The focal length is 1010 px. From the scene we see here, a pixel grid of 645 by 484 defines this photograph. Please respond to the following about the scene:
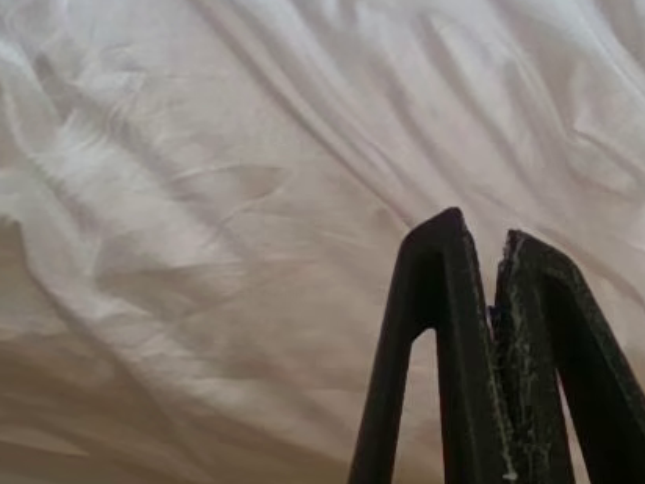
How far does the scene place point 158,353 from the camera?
1.344ft

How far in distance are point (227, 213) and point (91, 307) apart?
72 millimetres

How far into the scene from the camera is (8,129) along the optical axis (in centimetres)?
43.0

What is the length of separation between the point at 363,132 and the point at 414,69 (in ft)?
0.14

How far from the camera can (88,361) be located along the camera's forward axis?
1.398 ft

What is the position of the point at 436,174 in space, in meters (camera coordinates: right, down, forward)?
(0.045, -0.025, 0.401)

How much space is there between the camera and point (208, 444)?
1.384 ft

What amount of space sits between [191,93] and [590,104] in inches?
6.37

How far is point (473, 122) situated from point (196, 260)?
12.4cm

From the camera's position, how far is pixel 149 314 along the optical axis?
0.41 m

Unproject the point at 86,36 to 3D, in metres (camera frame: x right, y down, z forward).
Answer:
(-0.094, -0.081, 0.429)

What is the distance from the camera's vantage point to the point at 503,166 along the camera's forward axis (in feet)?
1.33

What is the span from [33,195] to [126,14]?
8.1 cm

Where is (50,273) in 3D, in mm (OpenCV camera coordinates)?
(-108, 14, 422)

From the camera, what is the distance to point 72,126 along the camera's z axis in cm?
42.2

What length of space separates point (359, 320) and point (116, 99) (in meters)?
0.13

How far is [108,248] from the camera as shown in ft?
1.35

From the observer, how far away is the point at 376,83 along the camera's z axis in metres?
0.42
